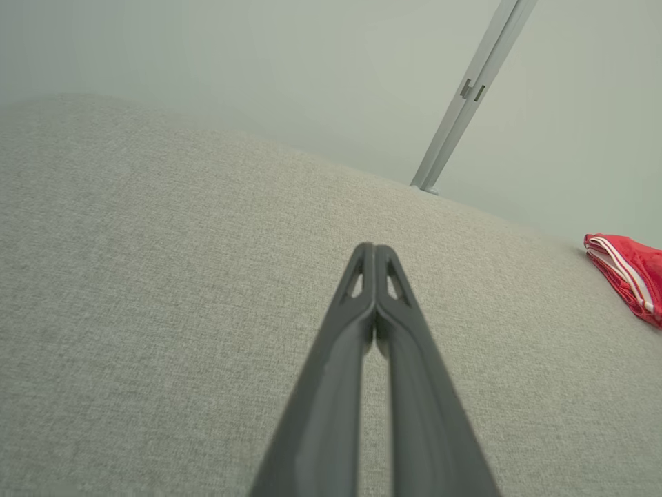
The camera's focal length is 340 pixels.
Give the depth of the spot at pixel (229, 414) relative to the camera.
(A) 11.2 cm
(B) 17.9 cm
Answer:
B
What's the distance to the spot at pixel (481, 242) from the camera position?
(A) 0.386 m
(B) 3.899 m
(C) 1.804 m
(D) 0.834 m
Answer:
A
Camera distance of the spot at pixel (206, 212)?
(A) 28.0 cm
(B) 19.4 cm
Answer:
A
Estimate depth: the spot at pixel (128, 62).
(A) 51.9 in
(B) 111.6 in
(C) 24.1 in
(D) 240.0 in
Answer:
C
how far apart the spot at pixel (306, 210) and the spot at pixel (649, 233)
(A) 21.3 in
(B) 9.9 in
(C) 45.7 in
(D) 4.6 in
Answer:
C
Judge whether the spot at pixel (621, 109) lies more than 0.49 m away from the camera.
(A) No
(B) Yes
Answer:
B
